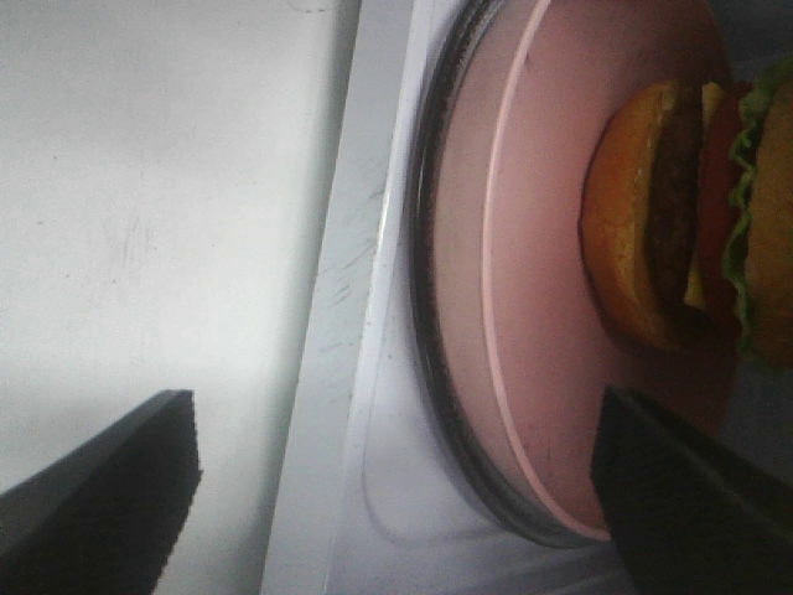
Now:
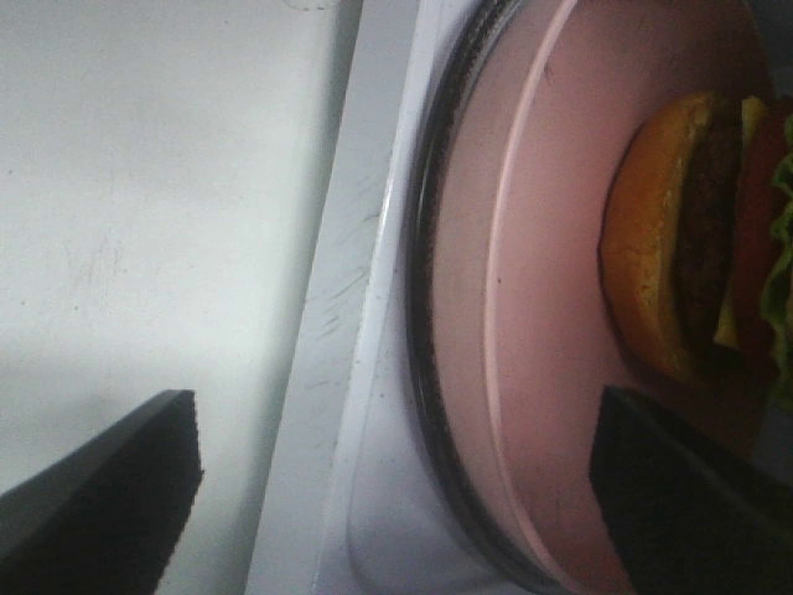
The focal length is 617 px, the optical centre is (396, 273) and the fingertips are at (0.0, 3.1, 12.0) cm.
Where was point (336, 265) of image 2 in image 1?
[345, 239]
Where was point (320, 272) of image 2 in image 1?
[330, 246]
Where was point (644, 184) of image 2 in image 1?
[618, 163]
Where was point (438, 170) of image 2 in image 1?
[435, 150]
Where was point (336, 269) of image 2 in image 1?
[345, 243]
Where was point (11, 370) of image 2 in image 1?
[60, 337]
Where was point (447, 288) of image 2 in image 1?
[447, 252]
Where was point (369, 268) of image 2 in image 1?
[376, 239]
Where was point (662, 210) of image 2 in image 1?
[634, 186]
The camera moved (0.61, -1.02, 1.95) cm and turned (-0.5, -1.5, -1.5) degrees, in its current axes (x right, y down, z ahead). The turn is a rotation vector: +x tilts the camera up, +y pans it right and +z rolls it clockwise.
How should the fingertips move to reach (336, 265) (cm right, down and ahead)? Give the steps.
In image 1: (345, 239)
Lens distortion: small
Corrected for the turn = (345, 239) rotated by (0.5, 1.5, 1.5) degrees = (362, 233)
Disparity in y = 233 - 265 = -32 px
Pixels from centre = 233 - 273 = -40 px
Depth = (focal length * move down - pixels from centre * move ahead) / disparity = (617 * (-1.02) - (-40) * 1.95) / (-32) = (-629.34 - (-78)) / (-32) = -551.34 / (-32) = 17.2 cm
Right of the camera = (x - centre x) * depth / focal length = (336 - 396) * 17.2 / 617 = -1.7 cm
Down from the camera = (y - centre y) * depth / focal length = (265 - 273) * 17.2 / 617 = -0.2 cm
From the fingertips = (right, down, depth) - fingertips = (-1.7, -0.2, 17.2) - (0.0, 3.1, 12.0) = (-1.7, -3.3, 5.2) cm
Between the fingers? no
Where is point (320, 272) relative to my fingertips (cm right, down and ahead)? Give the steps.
In image 1: (330, 246)
Lens distortion: small
Corrected for the turn = (330, 246) rotated by (0.5, 1.5, 1.5) degrees = (347, 239)
Disparity in y = 239 - 272 = -33 px
Pixels from centre = 239 - 273 = -34 px
Depth = (focal length * move down - pixels from centre * move ahead) / disparity = (617 * (-1.02) - (-34) * 1.95) / (-33) = (-629.34 - (-66.3)) / (-33) = -563.04 / (-33) = 17.1 cm
Right of the camera = (x - centre x) * depth / focal length = (320 - 396) * 17.1 / 617 = -2.1 cm
Down from the camera = (y - centre y) * depth / focal length = (272 - 273) * 17.1 / 617 = 0.0 cm
From the fingertips = (right, down, depth) - fingertips = (-2.1, 0.0, 17.1) - (0.0, 3.1, 12.0) = (-2.1, -3.1, 5.1) cm
Between the fingers? no
